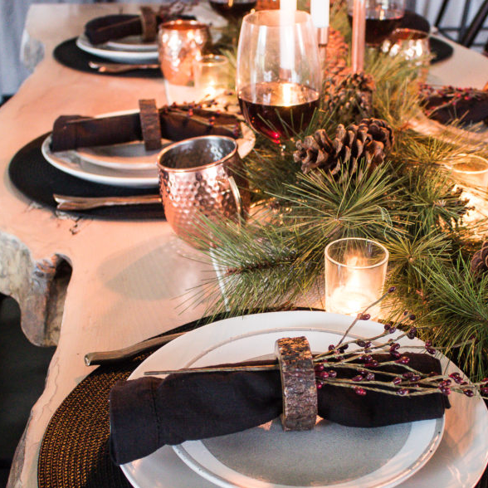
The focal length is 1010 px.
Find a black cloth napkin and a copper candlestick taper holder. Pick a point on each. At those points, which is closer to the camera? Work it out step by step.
Black cloth napkin: pixel (245, 406), depth ≈ 74.7 cm
Copper candlestick taper holder: pixel (359, 13), depth ≈ 121.3 cm
Comparison: 74.7 < 121.3
Closer to the camera: black cloth napkin
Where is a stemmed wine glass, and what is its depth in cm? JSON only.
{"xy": [278, 73], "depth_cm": 107.2}
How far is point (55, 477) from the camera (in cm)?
76.9
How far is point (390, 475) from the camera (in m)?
0.72
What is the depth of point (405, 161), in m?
1.07
